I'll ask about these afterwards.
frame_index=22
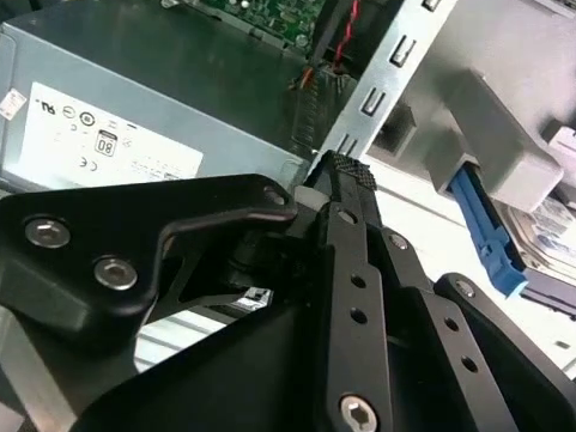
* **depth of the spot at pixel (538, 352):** 10.0 cm
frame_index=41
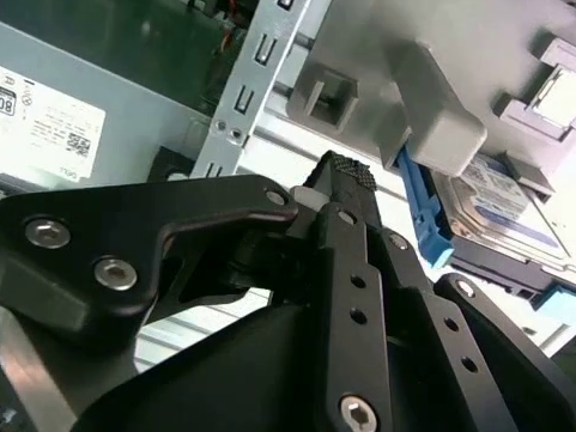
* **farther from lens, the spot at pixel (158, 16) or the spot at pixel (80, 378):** the spot at pixel (158, 16)
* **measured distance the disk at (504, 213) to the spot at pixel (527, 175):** 8.2 cm
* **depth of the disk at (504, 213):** 28.1 cm
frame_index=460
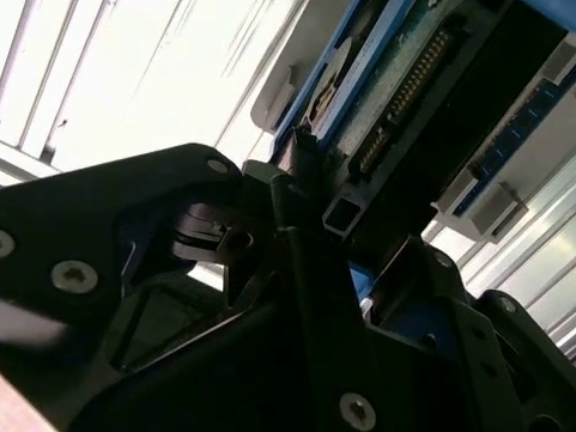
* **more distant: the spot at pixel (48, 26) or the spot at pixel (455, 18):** the spot at pixel (48, 26)
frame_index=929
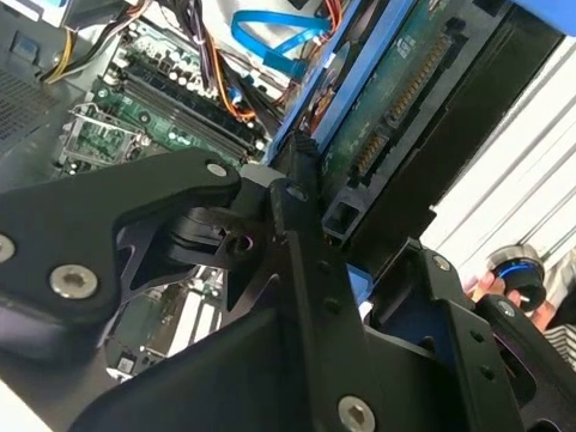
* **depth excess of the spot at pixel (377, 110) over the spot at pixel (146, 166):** 2.5 cm
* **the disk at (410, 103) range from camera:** 11.3 cm
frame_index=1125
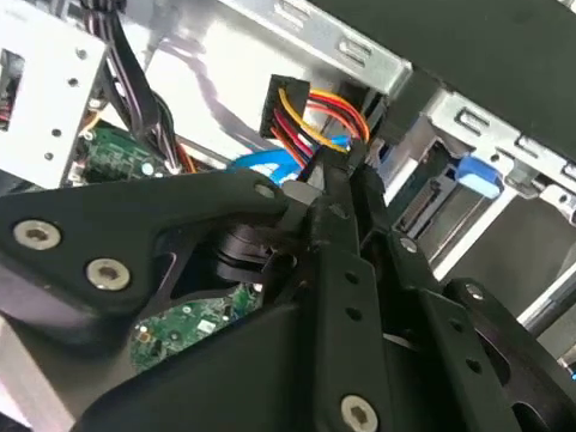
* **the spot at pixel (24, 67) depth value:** 15.4 cm
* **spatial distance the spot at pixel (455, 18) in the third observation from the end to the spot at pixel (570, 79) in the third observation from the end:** 22.4 cm
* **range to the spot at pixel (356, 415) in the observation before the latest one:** 6.4 cm
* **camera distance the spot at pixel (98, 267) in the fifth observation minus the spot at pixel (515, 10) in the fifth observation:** -5.9 cm
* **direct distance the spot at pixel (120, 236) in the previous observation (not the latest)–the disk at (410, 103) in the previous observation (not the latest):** 7.2 cm
